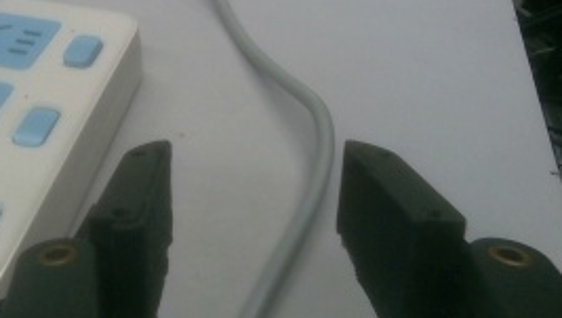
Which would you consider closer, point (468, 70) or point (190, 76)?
point (190, 76)

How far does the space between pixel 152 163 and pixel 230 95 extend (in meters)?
0.131

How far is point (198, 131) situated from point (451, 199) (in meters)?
0.108

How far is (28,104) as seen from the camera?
0.499 feet

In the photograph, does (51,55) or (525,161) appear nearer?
(51,55)

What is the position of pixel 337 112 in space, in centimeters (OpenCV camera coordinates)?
(2.6, -2.2, 22.0)

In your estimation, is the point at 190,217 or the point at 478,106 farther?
the point at 478,106

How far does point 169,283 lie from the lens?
0.152m

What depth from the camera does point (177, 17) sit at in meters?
0.247

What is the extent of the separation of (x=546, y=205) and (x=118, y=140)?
17.9 cm

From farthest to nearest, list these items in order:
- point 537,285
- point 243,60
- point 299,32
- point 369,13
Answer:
point 369,13 > point 299,32 > point 243,60 > point 537,285

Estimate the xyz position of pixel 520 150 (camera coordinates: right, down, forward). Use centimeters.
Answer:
(10.7, -0.4, 22.3)

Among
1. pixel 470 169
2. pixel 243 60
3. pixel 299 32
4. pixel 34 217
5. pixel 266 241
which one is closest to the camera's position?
pixel 34 217

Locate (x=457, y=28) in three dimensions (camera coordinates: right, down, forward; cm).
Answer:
(10.2, -7.7, 28.3)

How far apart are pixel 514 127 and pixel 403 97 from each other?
0.052 metres

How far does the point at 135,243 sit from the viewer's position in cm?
6.8

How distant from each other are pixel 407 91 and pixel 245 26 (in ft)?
0.302

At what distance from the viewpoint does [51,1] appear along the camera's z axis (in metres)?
0.240

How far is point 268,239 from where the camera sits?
170 millimetres

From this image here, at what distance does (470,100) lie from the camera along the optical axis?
24.1 cm

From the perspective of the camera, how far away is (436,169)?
20.7 cm

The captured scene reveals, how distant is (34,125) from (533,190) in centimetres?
20.1

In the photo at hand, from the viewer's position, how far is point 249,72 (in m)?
0.227
